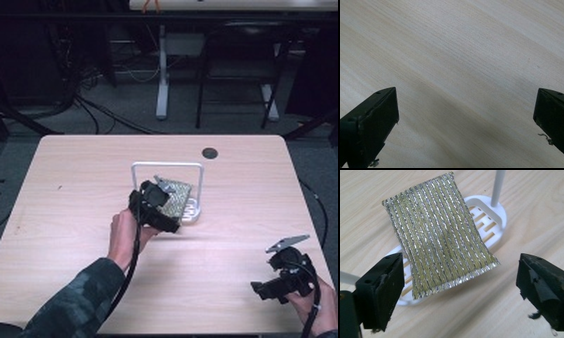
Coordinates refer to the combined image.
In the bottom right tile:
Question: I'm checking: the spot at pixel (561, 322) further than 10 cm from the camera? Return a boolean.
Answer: False

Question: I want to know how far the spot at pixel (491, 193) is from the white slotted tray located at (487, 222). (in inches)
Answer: 2.3

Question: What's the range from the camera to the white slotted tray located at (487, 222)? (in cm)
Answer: 18.5

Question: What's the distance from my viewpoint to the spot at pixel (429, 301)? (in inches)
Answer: 6.9

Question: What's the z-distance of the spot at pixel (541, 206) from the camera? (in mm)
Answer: 202

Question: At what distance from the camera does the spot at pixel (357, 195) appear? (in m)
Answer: 0.242

